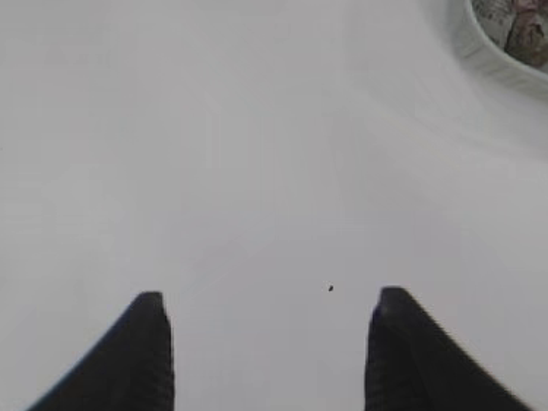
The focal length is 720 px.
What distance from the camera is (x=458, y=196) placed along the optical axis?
1.189 ft

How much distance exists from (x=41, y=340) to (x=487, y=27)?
275 mm

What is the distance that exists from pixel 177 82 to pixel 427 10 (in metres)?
0.133

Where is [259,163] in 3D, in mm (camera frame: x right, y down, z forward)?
(-8, -22, 366)

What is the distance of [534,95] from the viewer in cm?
34.5

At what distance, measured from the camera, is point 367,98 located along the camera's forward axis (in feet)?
1.190

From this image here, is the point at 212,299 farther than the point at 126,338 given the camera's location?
Yes

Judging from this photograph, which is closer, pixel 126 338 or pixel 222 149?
pixel 126 338

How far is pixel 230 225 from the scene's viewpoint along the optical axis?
368 mm

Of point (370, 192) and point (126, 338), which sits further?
point (370, 192)

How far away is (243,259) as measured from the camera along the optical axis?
1.209 ft

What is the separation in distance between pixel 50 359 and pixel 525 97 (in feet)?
0.901

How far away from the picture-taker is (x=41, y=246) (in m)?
0.373

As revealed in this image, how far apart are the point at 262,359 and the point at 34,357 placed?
11.7cm

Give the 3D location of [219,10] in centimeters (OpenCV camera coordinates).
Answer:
(-2.8, -10.0, 36.5)

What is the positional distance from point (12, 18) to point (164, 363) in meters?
0.312

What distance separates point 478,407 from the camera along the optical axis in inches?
3.27

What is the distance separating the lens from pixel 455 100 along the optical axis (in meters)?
0.361

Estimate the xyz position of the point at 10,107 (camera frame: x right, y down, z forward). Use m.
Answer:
(-0.137, -0.051, 0.371)

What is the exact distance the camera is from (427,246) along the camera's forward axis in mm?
364
